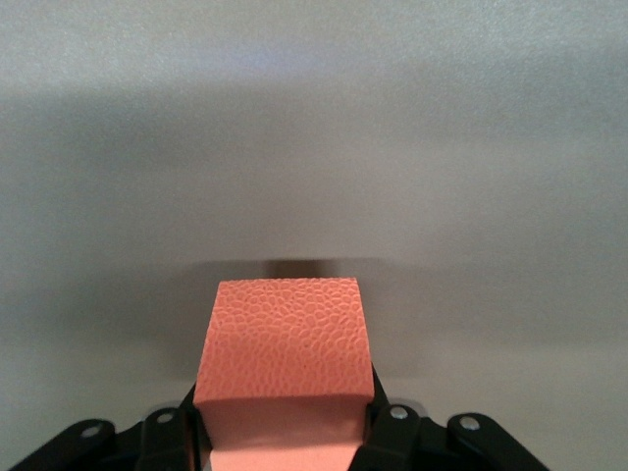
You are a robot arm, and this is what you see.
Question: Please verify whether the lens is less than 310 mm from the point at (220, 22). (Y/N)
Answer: Y.

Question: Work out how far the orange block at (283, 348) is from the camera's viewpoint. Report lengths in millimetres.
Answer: 126 mm.

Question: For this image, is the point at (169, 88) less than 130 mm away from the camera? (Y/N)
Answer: N.

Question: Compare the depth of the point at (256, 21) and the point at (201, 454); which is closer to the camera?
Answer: The point at (201, 454).

